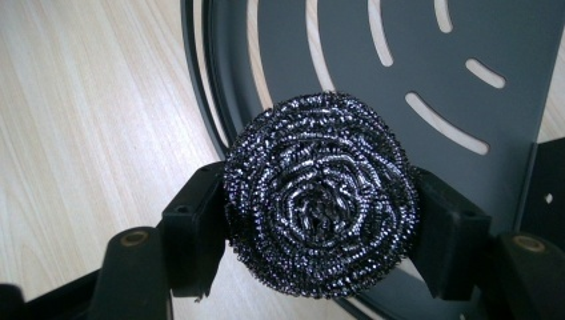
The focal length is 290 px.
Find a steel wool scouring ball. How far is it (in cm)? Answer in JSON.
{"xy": [323, 207], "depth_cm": 6.3}
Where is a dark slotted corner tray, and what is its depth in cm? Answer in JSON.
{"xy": [505, 35], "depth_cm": 17.2}
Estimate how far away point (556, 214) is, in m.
0.137
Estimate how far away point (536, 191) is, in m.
0.153
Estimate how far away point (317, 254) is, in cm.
6.3
